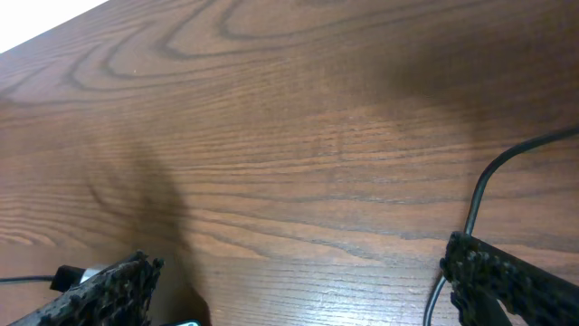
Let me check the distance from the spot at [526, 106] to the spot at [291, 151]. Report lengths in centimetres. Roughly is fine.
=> about 18 cm
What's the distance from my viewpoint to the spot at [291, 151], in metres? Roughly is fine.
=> about 0.27 m
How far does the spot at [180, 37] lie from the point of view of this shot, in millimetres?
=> about 355 mm
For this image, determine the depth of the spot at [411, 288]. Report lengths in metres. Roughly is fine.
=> about 0.22 m
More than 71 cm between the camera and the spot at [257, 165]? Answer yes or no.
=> no
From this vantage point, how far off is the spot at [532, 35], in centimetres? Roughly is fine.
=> about 20 cm
